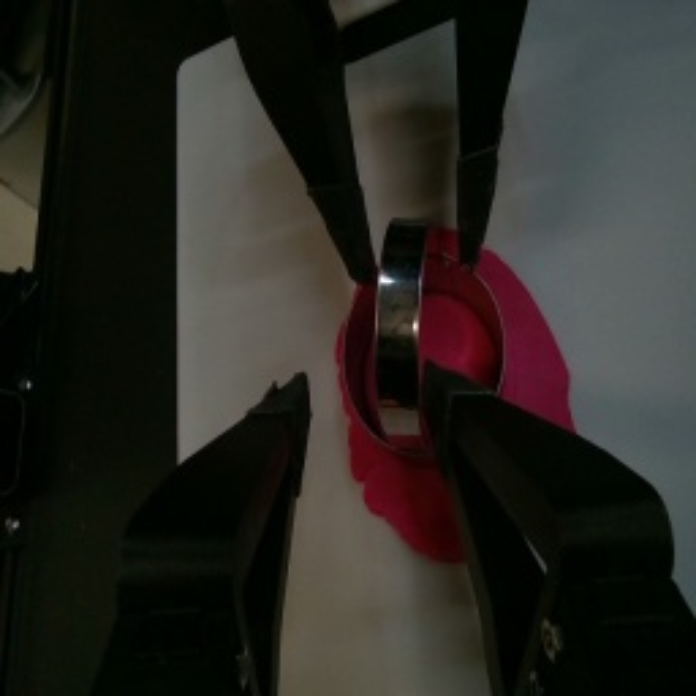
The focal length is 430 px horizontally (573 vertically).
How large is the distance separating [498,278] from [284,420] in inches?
3.61

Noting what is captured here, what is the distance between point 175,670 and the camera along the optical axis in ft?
0.21

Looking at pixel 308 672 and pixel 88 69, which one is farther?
pixel 88 69

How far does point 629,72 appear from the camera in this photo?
0.16 meters

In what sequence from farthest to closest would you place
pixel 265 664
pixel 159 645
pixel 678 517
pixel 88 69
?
pixel 88 69
pixel 678 517
pixel 265 664
pixel 159 645

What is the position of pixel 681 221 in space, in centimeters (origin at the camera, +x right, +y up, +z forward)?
(11.9, 3.4, 15.1)

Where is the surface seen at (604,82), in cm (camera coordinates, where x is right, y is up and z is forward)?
(10.0, 7.7, 16.3)

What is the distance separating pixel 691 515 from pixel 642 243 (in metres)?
0.07

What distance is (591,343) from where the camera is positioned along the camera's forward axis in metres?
0.15

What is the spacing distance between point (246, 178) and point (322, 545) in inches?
5.07

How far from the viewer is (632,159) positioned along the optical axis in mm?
157

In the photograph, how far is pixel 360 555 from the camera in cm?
15.9

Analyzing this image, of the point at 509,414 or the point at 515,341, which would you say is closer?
the point at 509,414

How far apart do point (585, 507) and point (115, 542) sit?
196 millimetres

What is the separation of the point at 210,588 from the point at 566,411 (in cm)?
12.8

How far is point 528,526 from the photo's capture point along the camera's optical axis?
0.08 meters

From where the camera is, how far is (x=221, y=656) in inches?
2.66

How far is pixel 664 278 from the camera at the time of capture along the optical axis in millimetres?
149

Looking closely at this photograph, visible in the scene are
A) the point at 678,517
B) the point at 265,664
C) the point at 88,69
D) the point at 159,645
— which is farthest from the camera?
the point at 88,69

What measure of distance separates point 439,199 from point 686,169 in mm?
88

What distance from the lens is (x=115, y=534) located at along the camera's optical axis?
7.62 inches

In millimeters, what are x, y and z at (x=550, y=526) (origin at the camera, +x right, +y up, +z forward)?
(37, -24, 76)

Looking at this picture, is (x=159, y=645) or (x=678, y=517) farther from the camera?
(x=678, y=517)
